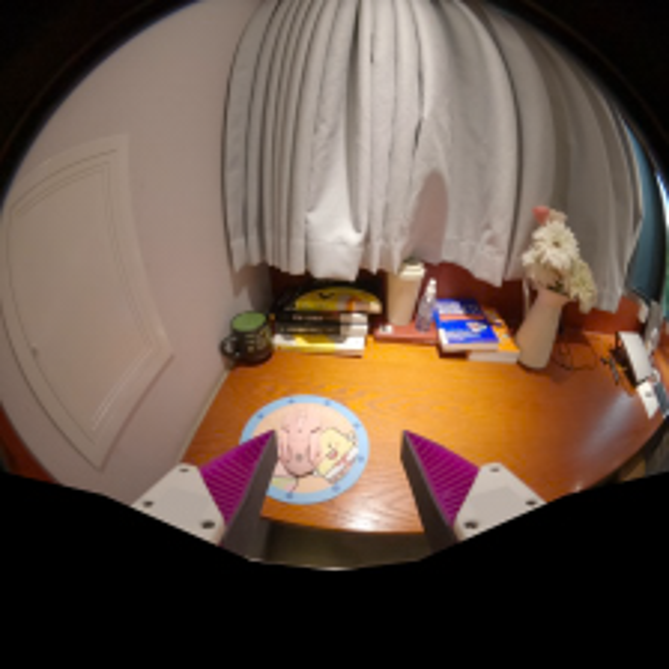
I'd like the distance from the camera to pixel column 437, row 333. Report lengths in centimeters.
60.5

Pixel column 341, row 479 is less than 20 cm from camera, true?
Nope.

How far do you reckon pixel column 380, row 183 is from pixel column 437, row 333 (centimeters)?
37.1

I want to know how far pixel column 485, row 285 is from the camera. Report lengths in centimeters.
66.9

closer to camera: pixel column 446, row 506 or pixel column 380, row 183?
pixel column 446, row 506

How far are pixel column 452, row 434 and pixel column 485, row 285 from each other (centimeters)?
47.3

